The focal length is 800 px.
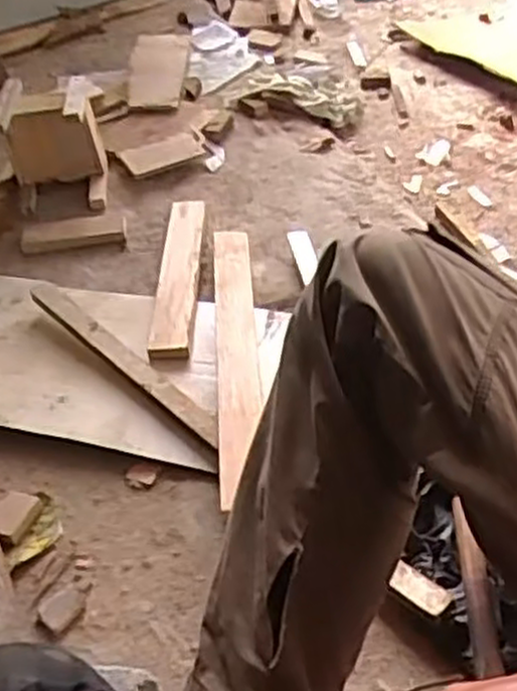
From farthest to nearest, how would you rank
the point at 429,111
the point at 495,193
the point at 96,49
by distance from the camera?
1. the point at 96,49
2. the point at 429,111
3. the point at 495,193

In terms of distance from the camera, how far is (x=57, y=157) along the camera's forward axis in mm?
1330

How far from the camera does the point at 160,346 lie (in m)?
1.036

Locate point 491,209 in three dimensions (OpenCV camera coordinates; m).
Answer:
(0.392, -0.230, 1.326)

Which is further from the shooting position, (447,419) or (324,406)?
(324,406)

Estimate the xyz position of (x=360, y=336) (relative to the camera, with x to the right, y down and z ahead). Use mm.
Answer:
(72, -6, 560)

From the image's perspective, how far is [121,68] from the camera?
65.74 inches

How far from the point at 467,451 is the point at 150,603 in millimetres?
451

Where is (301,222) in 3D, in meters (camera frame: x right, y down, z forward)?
(0.068, -0.194, 1.270)

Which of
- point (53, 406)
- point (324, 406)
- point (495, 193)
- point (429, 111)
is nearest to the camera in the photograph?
point (324, 406)

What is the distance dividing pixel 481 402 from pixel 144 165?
1009mm

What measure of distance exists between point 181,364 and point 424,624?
452 millimetres

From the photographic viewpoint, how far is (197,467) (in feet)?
3.041

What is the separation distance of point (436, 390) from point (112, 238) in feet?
2.802

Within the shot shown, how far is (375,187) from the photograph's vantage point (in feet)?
4.406

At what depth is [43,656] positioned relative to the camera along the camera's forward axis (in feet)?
2.152

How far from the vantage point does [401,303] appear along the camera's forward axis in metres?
0.541

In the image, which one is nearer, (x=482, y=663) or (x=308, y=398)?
(x=308, y=398)

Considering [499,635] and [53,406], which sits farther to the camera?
[53,406]

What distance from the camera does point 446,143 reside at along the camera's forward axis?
146.2 centimetres

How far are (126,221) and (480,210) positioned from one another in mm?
576

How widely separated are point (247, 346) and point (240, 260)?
0.588ft

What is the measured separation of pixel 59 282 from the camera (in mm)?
1196
